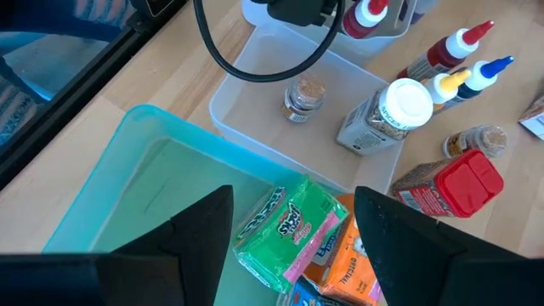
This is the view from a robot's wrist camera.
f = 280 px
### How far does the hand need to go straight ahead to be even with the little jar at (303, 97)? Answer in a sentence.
Looking down the gripper's axis, the fingertips are behind the little jar at (303, 97) by 18.2 centimeters.

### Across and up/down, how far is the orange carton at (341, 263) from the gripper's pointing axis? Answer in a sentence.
Aligning the claw with the orange carton at (341, 263) in the gripper's own frame takes 3.5 centimeters to the right and 7.5 centimeters down.

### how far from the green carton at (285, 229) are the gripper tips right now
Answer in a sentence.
The Euclidean distance from the gripper fingertips to the green carton at (285, 229) is 7.3 centimeters.

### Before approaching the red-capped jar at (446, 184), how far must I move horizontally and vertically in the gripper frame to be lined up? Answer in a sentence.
The alignment correction needed for the red-capped jar at (446, 184) in the gripper's frame is 15.4 centimeters to the right and 6.3 centimeters down.

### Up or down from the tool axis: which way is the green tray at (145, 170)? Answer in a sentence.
In gripper coordinates, the vertical direction toward the green tray at (145, 170) is down.

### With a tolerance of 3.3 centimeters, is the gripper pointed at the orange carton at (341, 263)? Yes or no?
No

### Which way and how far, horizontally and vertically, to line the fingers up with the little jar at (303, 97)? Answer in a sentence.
The alignment correction needed for the little jar at (303, 97) in the tool frame is 2.2 centimeters to the right and 0.9 centimeters up.

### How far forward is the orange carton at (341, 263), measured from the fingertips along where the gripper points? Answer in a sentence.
To be level with the orange carton at (341, 263), the gripper must still advance 4.5 centimeters.

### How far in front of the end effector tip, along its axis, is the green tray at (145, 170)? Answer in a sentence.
Ignoring sideways offset, the green tray at (145, 170) is ahead of the fingertips along the tool axis by 16.8 centimeters.

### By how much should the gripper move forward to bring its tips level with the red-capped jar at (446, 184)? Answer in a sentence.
Moving straight along its axis, the tool tip reaches the level of the red-capped jar at (446, 184) after 13.4 centimeters.

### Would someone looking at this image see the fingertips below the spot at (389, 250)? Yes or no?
No.

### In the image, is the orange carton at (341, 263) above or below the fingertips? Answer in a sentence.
The orange carton at (341, 263) appears below the fingertips in the image.

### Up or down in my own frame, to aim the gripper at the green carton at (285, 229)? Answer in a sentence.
In the gripper's frame, the vertical direction toward the green carton at (285, 229) is down.

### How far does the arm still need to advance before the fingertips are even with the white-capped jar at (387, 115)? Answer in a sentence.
The gripper's remaining advance to be level with the white-capped jar at (387, 115) is 13.8 centimeters.

